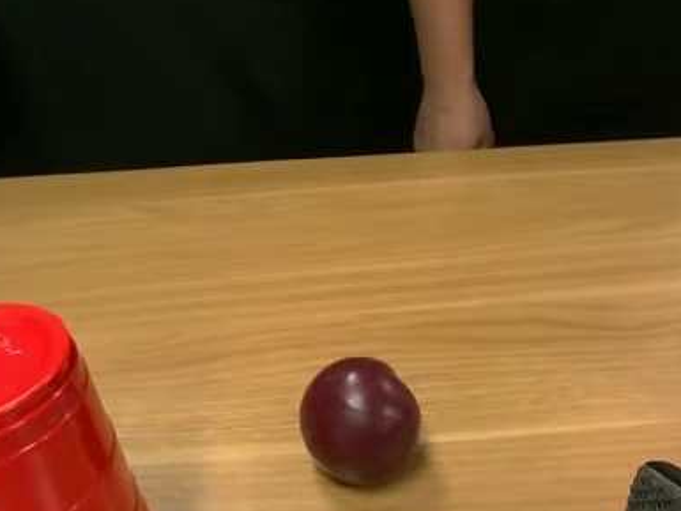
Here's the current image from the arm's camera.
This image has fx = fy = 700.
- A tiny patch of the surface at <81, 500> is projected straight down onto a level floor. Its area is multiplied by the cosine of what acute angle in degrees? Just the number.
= 83
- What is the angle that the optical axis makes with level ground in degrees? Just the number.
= 30
